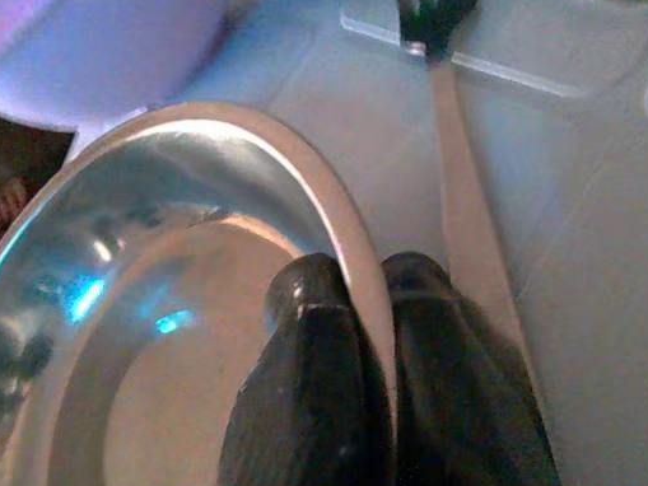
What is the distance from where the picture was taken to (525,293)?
92mm

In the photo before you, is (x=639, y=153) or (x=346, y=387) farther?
(x=639, y=153)

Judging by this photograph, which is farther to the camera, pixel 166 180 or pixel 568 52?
pixel 166 180

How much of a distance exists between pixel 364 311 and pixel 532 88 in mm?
70

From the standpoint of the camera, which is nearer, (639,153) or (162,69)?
(639,153)

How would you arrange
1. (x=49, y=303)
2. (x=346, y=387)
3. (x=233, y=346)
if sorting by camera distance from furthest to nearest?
(x=49, y=303), (x=233, y=346), (x=346, y=387)

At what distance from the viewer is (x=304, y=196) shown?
93mm

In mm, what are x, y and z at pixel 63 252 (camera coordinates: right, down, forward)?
(-80, 3, 158)

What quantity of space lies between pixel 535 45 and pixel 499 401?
8.7 centimetres

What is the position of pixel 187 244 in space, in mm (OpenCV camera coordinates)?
(-40, 1, 151)

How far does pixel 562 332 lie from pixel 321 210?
0.046 m

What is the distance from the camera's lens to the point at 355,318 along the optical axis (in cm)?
7.4

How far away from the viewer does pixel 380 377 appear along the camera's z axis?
69mm

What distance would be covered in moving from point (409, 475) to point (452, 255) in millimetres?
49

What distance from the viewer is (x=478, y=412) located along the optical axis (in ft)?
0.193

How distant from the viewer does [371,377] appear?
7.0cm

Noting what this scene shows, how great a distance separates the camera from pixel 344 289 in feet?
0.256

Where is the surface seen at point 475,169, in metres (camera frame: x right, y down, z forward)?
(0.032, -0.015, 0.108)

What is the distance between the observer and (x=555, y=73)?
11.0 centimetres

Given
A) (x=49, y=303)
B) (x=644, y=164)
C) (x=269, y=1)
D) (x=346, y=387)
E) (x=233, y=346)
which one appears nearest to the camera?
(x=346, y=387)

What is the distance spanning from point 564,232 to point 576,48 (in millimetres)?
43

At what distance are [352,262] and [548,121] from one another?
5.7cm

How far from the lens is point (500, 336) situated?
0.088 meters
